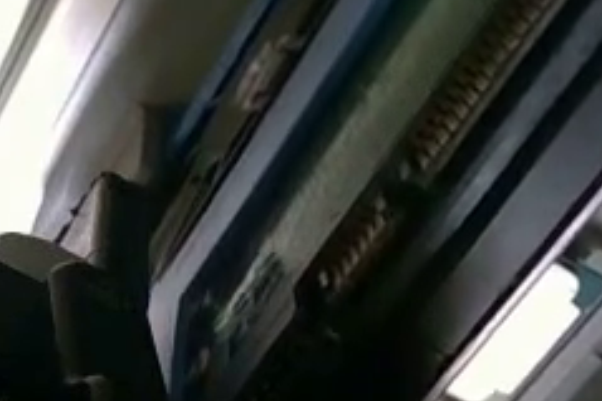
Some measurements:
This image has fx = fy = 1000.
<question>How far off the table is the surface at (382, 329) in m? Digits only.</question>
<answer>0.152</answer>
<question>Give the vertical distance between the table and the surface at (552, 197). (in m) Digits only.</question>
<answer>0.154</answer>
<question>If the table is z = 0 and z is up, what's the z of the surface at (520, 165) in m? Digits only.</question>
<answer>0.153</answer>
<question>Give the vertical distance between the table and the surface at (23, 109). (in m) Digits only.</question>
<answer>0.000</answer>
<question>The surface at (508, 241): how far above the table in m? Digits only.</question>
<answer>0.153</answer>
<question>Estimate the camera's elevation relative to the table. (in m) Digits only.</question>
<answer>0.234</answer>
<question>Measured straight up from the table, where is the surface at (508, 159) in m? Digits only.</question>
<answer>0.152</answer>
